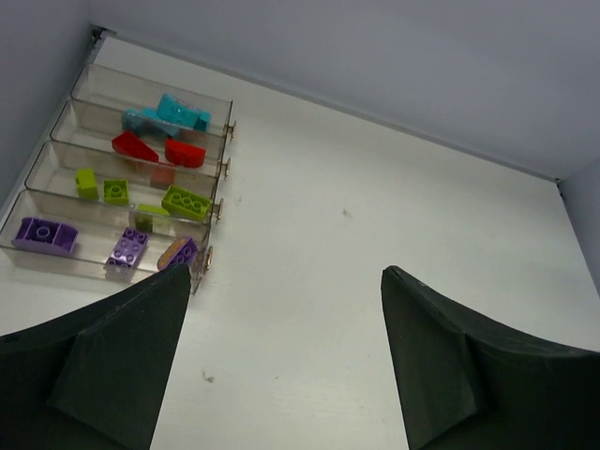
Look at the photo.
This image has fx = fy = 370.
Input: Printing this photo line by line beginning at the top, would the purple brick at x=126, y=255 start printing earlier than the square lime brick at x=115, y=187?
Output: no
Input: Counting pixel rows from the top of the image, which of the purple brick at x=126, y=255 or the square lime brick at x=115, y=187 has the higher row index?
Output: the purple brick
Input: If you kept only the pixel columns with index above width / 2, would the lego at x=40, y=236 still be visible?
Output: no
